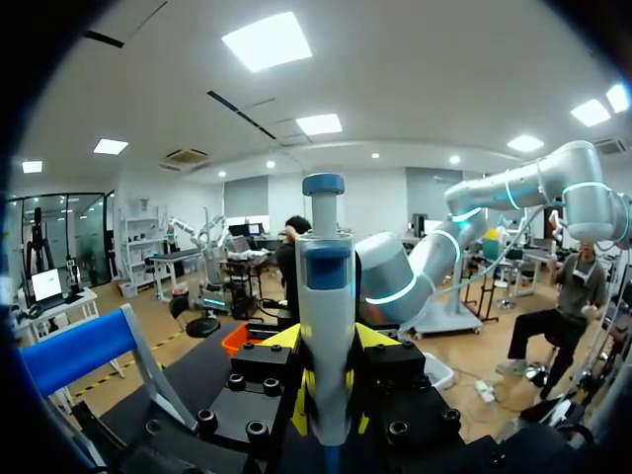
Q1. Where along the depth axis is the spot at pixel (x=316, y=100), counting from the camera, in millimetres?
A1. It's roughly 2066 mm from the lens.

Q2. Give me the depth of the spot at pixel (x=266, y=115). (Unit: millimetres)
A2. 2324 mm from the camera.

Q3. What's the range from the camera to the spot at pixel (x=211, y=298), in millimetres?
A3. Looks like 2410 mm.

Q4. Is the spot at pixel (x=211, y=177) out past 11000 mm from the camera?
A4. no

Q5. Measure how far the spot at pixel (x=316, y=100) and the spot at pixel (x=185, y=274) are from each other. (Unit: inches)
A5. Just about 187.6 in.

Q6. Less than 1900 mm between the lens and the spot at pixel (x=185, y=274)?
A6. no

